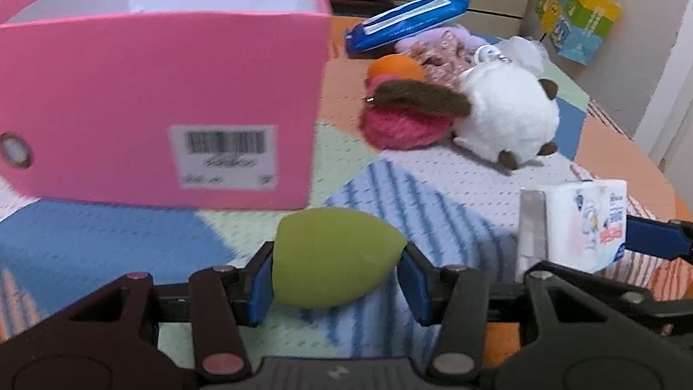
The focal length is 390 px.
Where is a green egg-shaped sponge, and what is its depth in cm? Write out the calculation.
Pixel: (332, 255)
Opposite edges: (273, 257), (399, 257)
Span in pixels = 399 − 273 = 126 px
Real span ≈ 4.8 cm
Depth = focal length × real span ÷ span in pixels = 390 × 4.8 ÷ 126 = 14.9 cm
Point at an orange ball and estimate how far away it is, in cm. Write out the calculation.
Pixel: (394, 65)
Opposite edges: (369, 65), (421, 67)
Span in pixels = √((421 − 369)² + (67 − 65)²) = 52 px
Real span ≈ 4.3 cm
Depth = focal length × real span ÷ span in pixels = 390 × 4.3 ÷ 52 = 32.2 cm
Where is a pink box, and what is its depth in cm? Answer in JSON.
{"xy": [157, 71], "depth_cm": 15.2}
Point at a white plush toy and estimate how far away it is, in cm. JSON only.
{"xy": [511, 124], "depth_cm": 24.1}
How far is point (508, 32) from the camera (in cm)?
125.4
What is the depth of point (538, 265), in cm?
13.5
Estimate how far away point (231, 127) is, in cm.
17.5
